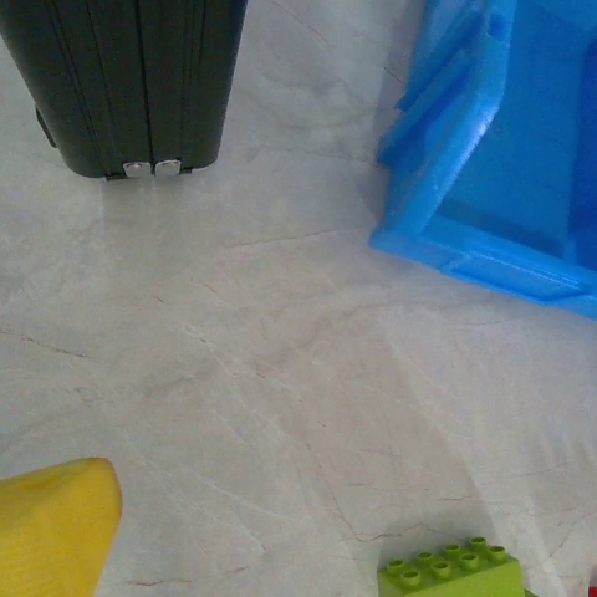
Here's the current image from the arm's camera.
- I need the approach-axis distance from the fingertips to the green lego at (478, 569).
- Approx. 8.4 cm
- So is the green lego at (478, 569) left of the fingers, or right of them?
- Right
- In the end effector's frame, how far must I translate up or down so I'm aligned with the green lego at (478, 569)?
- 14.6 cm down
